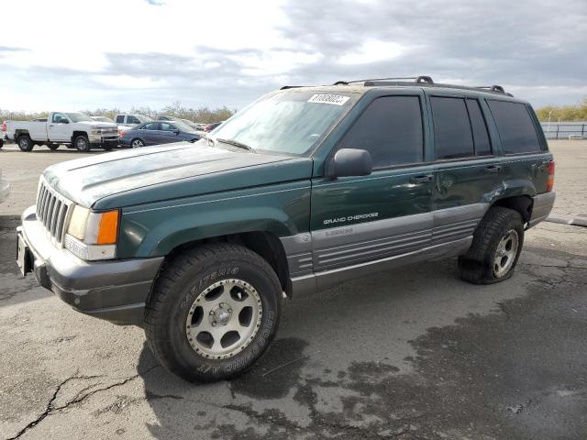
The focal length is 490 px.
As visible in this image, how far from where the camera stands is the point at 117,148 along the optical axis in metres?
23.0

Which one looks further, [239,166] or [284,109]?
[284,109]

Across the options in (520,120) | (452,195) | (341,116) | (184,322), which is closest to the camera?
(184,322)

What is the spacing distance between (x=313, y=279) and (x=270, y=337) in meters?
0.48

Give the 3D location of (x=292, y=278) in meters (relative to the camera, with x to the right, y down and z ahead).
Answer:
(-0.01, 0.38, 3.21)

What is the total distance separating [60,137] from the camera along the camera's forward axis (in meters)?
21.3

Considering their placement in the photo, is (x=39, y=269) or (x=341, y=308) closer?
(x=39, y=269)

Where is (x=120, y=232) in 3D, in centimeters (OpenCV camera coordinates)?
(-90, 6, 256)

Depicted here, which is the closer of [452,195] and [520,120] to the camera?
[452,195]

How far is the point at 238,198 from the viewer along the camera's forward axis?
2.87 meters

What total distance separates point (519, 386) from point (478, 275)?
6.03 feet

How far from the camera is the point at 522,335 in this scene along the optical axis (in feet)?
12.3

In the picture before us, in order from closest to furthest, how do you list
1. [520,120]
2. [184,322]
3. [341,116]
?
[184,322], [341,116], [520,120]

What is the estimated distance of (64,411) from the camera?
2.68 metres

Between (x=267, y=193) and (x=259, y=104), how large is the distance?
1.57 meters

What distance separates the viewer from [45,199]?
10.9 ft

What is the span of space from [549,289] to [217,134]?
348cm

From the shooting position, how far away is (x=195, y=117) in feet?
163

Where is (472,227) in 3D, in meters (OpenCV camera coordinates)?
(1.60, 0.07, 4.38)

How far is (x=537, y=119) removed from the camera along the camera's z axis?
5.14 meters

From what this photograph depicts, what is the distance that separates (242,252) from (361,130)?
129 centimetres

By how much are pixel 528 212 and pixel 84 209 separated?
4223mm

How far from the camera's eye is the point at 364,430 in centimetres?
256
